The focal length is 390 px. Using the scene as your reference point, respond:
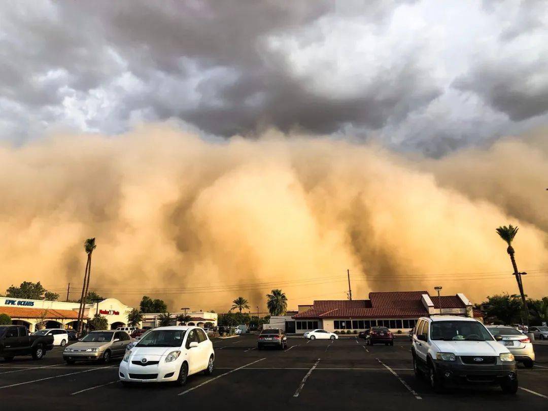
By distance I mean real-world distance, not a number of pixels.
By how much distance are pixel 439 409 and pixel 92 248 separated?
61780 millimetres

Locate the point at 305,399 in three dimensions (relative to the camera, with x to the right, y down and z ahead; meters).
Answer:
(0.82, 5.08, 10.33)

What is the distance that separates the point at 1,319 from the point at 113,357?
34.5 m

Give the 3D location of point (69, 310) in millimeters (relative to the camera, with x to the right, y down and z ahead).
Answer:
(-35489, 18295, 68500)

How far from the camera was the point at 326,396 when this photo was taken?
10.8 m

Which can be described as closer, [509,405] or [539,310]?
[509,405]

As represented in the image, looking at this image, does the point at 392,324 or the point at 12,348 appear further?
the point at 392,324

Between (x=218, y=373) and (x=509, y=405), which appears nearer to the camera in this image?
(x=509, y=405)

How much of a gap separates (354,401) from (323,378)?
431 centimetres

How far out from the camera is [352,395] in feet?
35.6

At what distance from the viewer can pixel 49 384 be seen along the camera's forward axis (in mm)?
13031

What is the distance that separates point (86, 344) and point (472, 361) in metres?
17.4

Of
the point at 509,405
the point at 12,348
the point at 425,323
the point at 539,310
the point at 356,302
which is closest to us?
the point at 509,405

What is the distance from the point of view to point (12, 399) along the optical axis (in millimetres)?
10414

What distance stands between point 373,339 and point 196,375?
24981mm

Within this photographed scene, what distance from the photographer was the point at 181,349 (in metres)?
12.2

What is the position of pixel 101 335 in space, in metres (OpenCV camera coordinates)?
(-9.04, 6.80, 20.69)

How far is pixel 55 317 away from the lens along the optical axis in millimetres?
60906

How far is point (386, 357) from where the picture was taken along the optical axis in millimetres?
22812

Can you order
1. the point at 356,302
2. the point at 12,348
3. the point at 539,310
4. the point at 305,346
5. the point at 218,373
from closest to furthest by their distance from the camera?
the point at 218,373 → the point at 12,348 → the point at 305,346 → the point at 539,310 → the point at 356,302

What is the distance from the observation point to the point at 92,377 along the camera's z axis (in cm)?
1468

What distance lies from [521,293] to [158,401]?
155 feet

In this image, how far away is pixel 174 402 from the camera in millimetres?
9836
